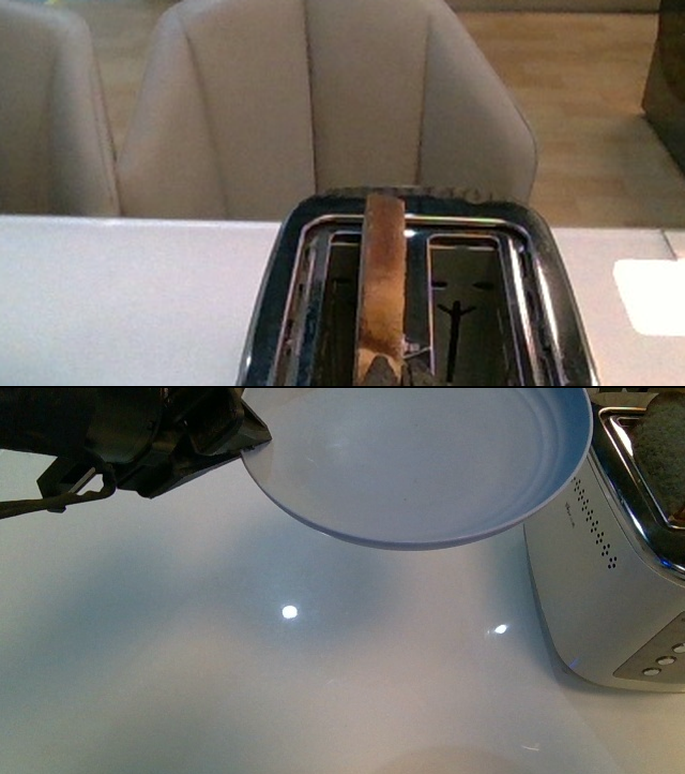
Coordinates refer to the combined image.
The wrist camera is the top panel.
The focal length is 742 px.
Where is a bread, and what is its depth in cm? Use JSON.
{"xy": [383, 277], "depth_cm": 31.3}
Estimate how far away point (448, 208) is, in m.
0.412
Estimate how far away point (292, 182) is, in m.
0.943
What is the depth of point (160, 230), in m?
0.752
